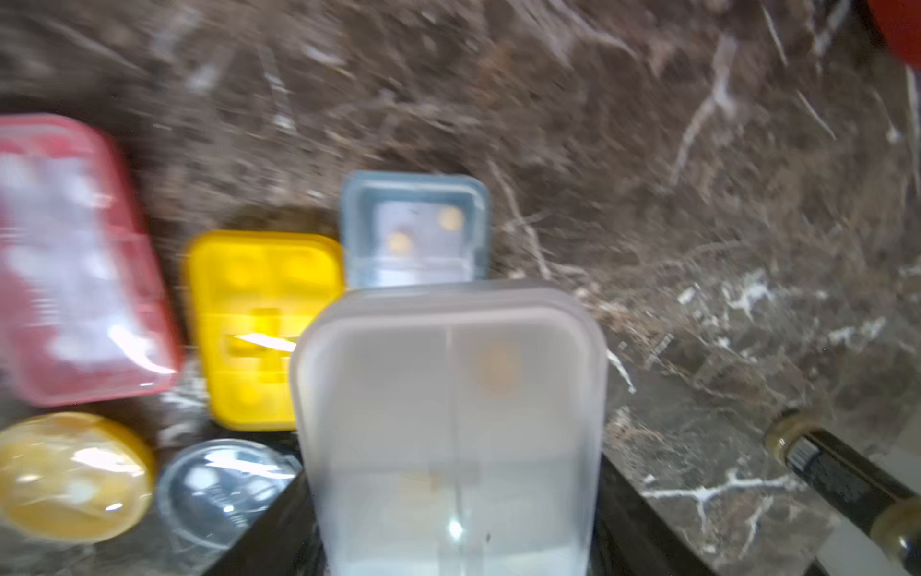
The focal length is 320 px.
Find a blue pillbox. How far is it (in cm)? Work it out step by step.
Pixel: (414, 225)
Edge pixels: (340, 230), (489, 230)
Size in pixels = 489 − 340 = 149 px
Physical size ≈ 6.9 cm
Distance = focal length × physical size ÷ size in pixels = 320 × 6.9 ÷ 149 = 14.8 cm
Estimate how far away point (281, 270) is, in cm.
14.8
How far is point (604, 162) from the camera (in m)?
0.174
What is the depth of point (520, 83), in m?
0.157
